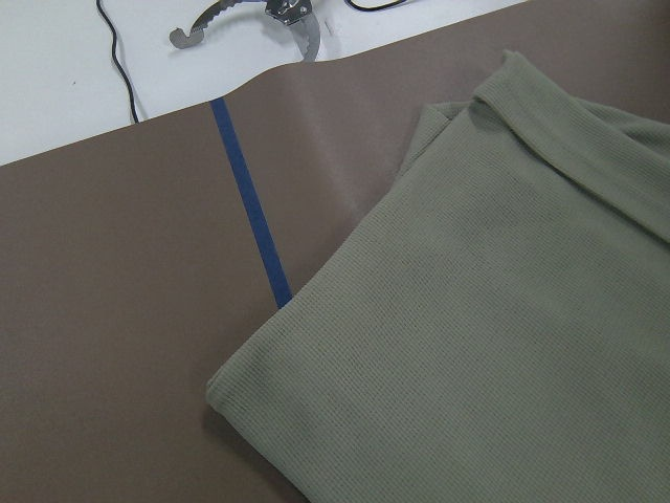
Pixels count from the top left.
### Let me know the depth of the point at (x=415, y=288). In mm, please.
286 mm

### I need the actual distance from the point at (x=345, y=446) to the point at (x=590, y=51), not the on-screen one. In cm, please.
32 cm

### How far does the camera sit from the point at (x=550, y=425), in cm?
25 cm

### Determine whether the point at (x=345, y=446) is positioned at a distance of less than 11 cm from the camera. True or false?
False

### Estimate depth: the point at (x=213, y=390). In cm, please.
26 cm

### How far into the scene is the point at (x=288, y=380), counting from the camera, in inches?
11 in

